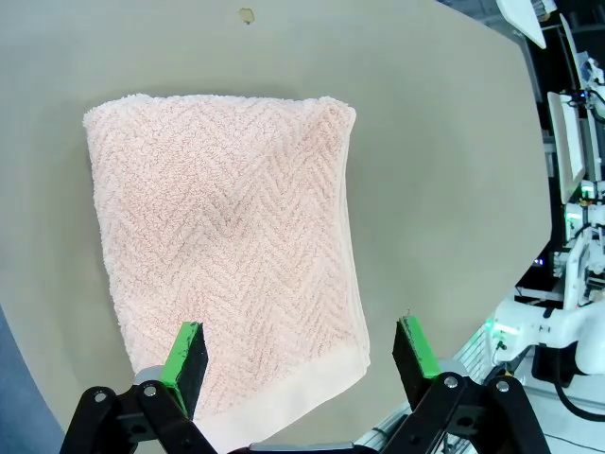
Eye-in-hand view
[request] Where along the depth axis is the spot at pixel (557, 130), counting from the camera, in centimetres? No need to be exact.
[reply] 139
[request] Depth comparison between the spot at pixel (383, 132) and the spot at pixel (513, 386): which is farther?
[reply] spot at pixel (383, 132)
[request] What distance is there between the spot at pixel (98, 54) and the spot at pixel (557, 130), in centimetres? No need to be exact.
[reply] 195
